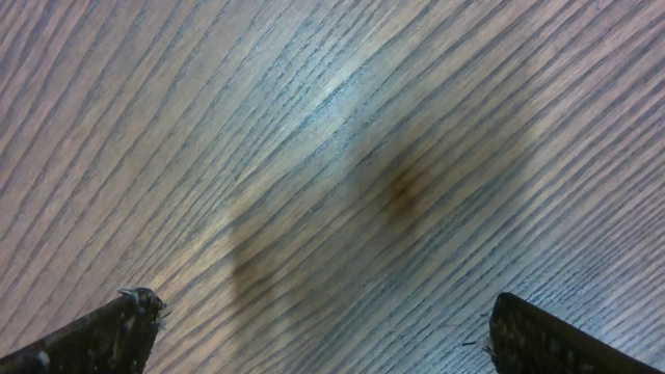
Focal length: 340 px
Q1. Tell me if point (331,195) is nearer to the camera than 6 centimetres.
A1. No.

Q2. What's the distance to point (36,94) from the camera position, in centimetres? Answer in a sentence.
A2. The depth of point (36,94) is 16 centimetres.

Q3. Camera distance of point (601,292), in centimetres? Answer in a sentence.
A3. Point (601,292) appears at a camera distance of 13 centimetres.

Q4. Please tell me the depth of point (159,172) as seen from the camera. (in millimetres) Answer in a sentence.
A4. Point (159,172) appears at a camera distance of 151 millimetres.

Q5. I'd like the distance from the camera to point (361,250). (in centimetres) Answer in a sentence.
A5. Measured from the camera, point (361,250) is 14 centimetres away.

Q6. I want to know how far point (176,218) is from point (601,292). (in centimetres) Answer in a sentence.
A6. Point (601,292) lies at a distance from point (176,218) of about 18 centimetres.

